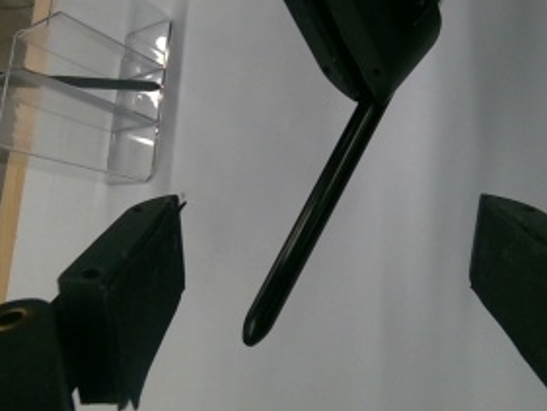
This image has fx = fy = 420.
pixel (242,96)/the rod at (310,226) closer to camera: rod at (310,226)
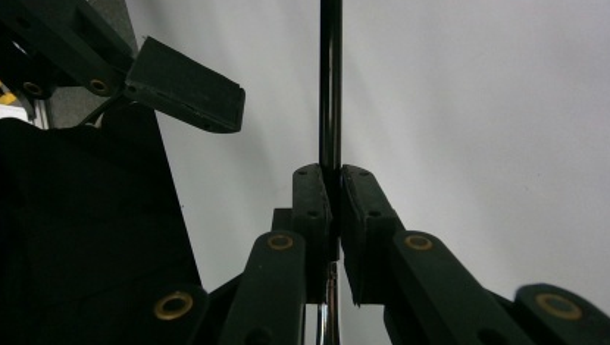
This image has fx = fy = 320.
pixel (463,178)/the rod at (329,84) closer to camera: rod at (329,84)
